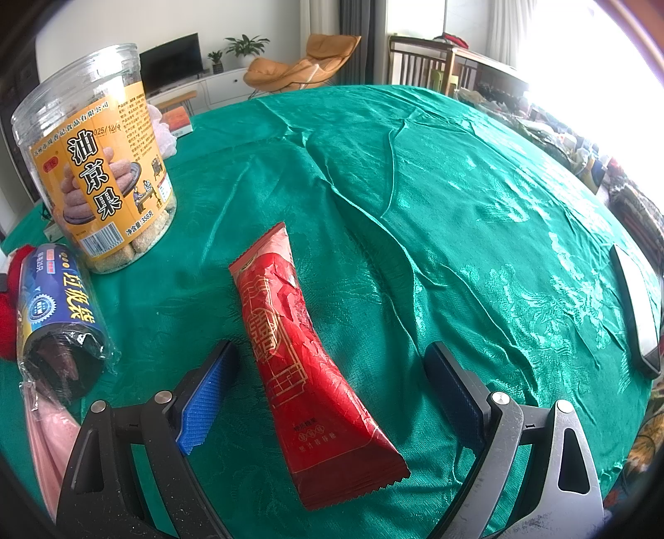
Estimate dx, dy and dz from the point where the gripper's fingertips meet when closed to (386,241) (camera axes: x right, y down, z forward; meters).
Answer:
(0.031, -0.055, 0.013)

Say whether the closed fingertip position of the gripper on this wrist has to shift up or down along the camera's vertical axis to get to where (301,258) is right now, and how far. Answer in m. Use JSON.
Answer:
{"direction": "up", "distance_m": 0.046}

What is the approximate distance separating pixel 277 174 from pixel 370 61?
2507mm

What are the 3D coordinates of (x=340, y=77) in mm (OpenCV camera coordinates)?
(121, -1958, 1984)

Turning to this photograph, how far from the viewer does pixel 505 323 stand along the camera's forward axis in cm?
11.2

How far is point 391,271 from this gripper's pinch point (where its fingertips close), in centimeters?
5.0

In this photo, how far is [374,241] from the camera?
0.475ft

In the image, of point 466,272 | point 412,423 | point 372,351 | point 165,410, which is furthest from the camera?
point 466,272

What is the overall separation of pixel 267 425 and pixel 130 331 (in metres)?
0.10

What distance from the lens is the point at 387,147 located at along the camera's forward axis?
230 mm

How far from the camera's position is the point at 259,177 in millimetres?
196

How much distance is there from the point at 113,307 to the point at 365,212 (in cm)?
17.7

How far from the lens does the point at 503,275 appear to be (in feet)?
0.44

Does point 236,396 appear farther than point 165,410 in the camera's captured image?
Yes

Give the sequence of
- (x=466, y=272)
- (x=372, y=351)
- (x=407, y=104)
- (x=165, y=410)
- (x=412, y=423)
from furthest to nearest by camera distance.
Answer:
(x=407, y=104), (x=466, y=272), (x=372, y=351), (x=412, y=423), (x=165, y=410)

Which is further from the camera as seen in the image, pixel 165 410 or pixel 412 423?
pixel 412 423

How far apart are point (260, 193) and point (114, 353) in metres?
0.15

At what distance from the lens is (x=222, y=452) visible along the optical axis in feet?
0.27

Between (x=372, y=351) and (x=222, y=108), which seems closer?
(x=372, y=351)

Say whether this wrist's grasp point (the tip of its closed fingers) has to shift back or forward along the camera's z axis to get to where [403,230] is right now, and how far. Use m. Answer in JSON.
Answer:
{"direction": "forward", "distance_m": 0.025}

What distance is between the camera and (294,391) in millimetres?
77

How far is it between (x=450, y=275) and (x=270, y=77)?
204.6cm

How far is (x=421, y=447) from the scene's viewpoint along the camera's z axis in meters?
0.08

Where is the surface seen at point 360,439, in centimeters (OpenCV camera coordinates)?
(0.9, 4.9, 6.5)

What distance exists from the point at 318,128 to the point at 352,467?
0.31m

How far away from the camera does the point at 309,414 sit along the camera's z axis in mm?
72

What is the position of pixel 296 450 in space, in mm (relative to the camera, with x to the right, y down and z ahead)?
(-10, 56, 67)
